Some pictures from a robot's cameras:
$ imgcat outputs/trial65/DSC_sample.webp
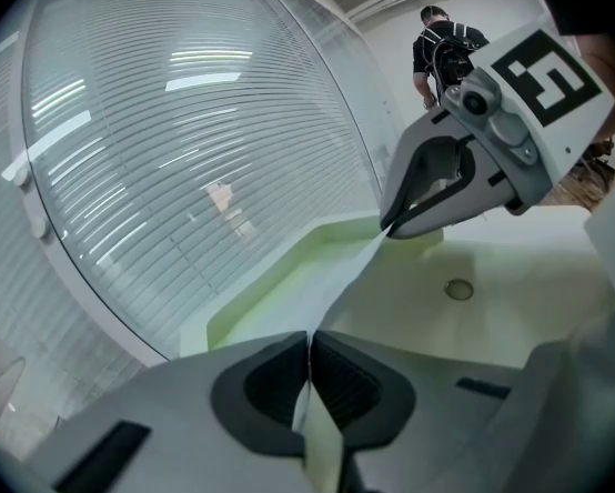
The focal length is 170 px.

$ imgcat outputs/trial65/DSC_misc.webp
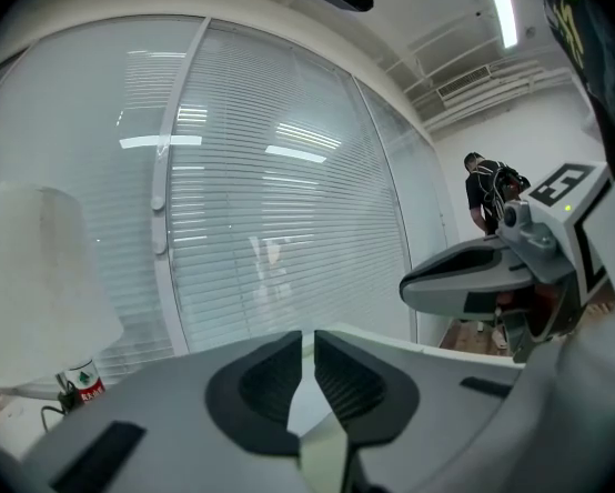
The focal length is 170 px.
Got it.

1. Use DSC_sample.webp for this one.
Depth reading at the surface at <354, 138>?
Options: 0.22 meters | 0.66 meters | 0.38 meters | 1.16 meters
0.66 meters
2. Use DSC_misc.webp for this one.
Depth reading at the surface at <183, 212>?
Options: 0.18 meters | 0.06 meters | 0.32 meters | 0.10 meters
0.32 meters
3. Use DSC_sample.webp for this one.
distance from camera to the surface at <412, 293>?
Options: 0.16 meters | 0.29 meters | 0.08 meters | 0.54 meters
0.16 meters
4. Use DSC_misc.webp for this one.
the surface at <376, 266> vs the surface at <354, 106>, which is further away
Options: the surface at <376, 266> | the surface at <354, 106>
the surface at <354, 106>
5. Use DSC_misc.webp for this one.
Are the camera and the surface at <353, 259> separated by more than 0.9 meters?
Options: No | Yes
No
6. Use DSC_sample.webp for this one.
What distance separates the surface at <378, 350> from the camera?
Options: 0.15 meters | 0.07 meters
0.07 meters
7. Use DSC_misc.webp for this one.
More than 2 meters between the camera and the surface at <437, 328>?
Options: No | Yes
No
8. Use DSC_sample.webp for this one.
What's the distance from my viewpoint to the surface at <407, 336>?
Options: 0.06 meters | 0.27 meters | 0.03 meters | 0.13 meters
0.13 meters
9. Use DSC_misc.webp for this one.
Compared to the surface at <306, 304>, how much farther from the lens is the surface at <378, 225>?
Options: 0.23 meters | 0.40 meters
0.23 meters
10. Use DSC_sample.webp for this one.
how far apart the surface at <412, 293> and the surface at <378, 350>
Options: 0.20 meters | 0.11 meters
0.11 meters
